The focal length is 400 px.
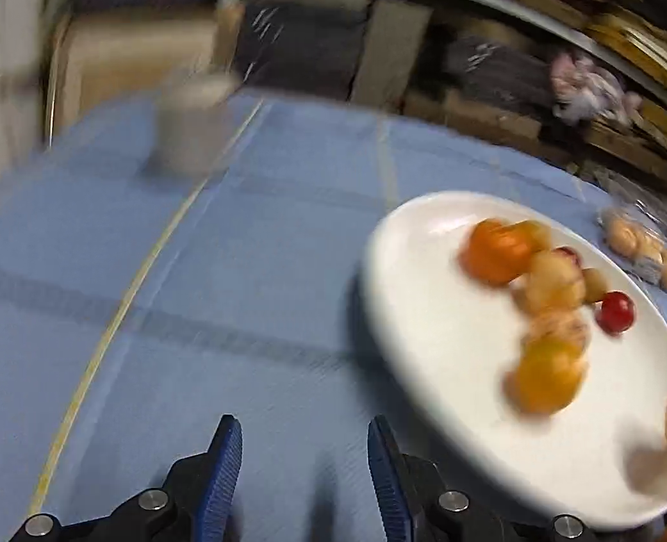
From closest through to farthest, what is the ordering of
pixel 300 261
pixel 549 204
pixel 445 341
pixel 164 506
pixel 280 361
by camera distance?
pixel 164 506, pixel 280 361, pixel 445 341, pixel 300 261, pixel 549 204

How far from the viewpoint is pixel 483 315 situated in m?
0.233

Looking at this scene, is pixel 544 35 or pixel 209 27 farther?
pixel 544 35

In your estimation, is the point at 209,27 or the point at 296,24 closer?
the point at 209,27

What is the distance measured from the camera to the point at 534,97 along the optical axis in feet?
3.652

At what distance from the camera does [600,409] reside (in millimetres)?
192

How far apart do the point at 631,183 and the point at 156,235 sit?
0.538 m

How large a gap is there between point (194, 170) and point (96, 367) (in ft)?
0.607

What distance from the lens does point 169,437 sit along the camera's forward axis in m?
0.144

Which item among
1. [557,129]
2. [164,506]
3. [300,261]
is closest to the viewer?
[164,506]

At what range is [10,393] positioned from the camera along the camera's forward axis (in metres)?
0.133

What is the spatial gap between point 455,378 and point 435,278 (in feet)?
0.249

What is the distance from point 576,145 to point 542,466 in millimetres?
1363

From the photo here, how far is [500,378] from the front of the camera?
19.5cm

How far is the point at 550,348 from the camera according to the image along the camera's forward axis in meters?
0.169

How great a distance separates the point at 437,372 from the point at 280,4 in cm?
122.8

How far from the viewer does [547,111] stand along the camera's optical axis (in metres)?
1.130

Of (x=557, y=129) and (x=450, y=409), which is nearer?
(x=450, y=409)

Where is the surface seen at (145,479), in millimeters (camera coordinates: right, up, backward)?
(-74, -81, -127)

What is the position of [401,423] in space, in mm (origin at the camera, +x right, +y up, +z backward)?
(33, -70, -172)

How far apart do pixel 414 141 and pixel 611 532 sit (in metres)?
0.443

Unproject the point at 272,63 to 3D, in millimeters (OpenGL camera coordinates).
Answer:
(-181, 673, -1135)

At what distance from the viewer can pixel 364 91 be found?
3.950ft
